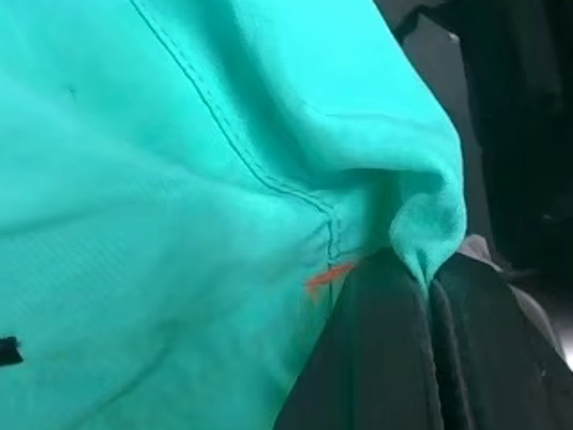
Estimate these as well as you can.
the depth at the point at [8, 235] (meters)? around 0.100 m
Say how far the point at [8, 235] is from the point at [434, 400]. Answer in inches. around 2.5 in
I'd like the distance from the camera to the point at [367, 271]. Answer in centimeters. around 8.4 cm
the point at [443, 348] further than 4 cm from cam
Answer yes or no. yes
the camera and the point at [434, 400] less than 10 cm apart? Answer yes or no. yes
